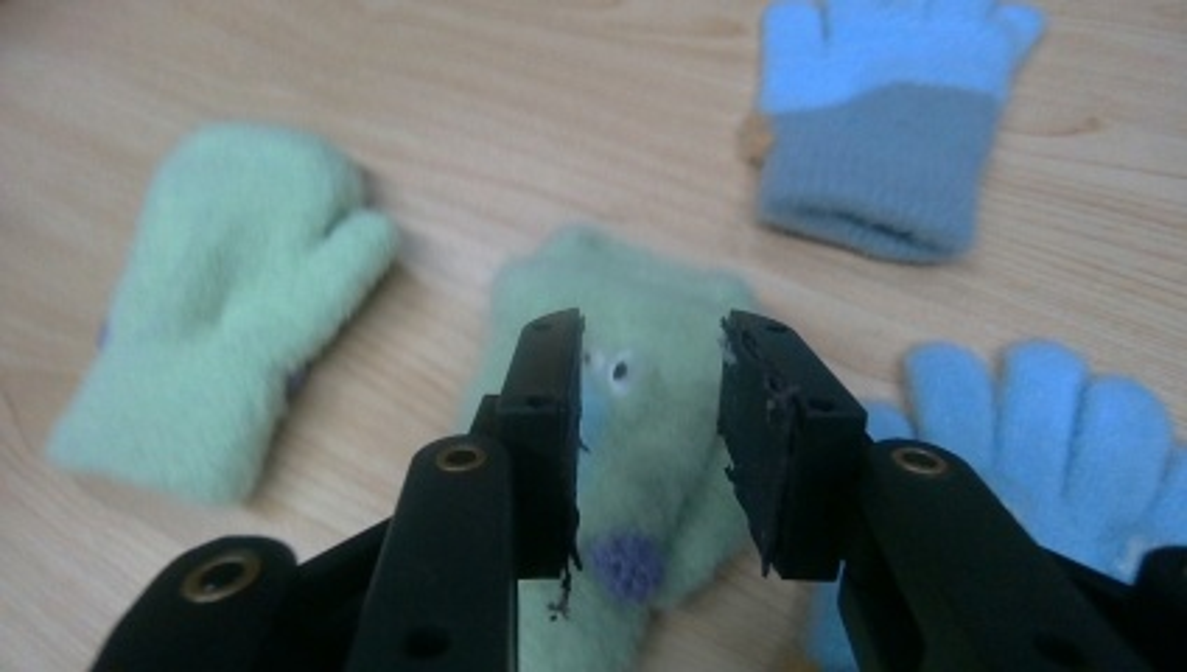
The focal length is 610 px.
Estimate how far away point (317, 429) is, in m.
0.168
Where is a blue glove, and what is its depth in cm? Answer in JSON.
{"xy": [1062, 435], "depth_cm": 14.2}
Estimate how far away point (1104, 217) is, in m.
0.175
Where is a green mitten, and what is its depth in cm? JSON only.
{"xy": [261, 250], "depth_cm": 16.9}
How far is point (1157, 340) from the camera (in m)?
0.158
